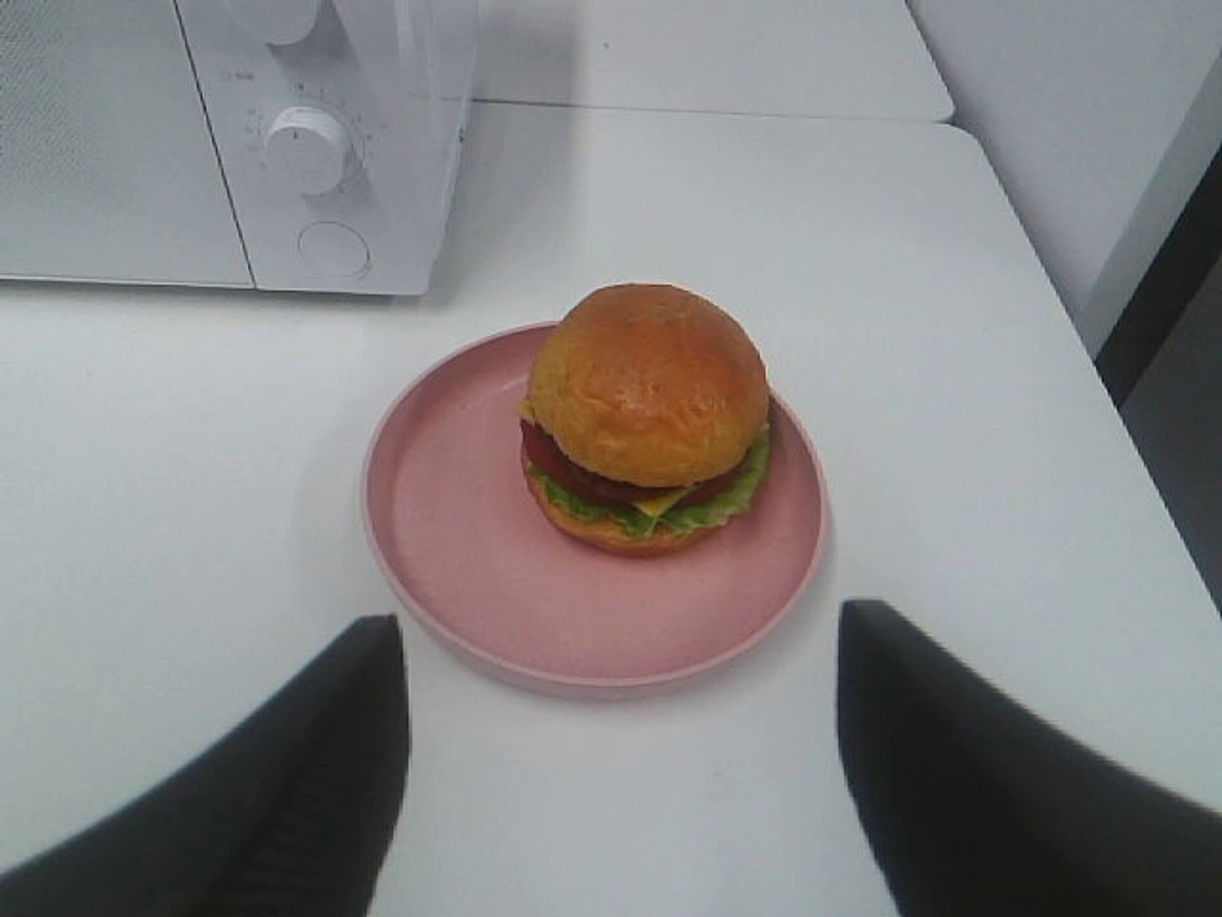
[request] If only a small saucer is free to put one down on, which would fit on it more easily, the round button at <333, 249> or the burger?
[reply] the round button
[request] If the box drawn around the round button at <333, 249> is expanded until it covers the burger too, which vertical edge of the box stays where it was, the right or left one?
[reply] left
[request] Counting sideways only, which of the burger or the round button at <333, 249> sits farther from the left side of the frame?
[reply] the burger
[request] Would the gripper need to open wider for the burger than for the round button at <333, 249>?
[reply] yes
[request] Sweeping upward from the bottom border of the picture, would the round button at <333, 249> be reached after the burger?
[reply] yes
[request] If the image is revealed gradually from the bottom up, which of the burger or the round button at <333, 249> appears first?
[reply] the burger
